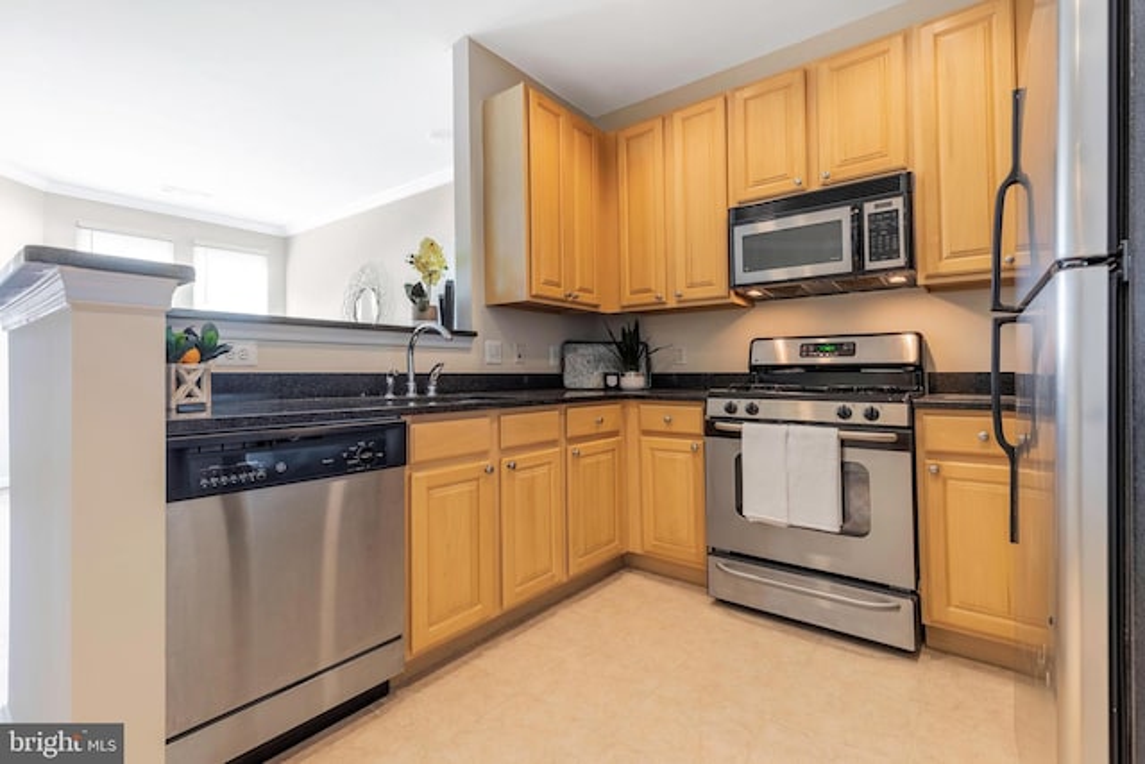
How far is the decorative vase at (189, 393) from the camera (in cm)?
137.0
